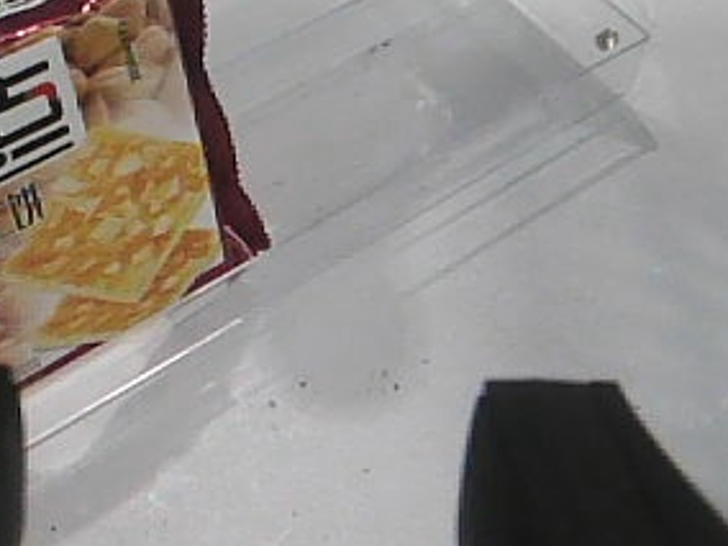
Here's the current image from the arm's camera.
lens-to-spot at (567,319) distance ... 438 mm
closest between the spot at (567,139) and the spot at (62,221) ... the spot at (62,221)
measured depth of the spot at (726,472) ... 412 mm
distance from the spot at (567,139) to the spot at (62,221) ... 213 mm
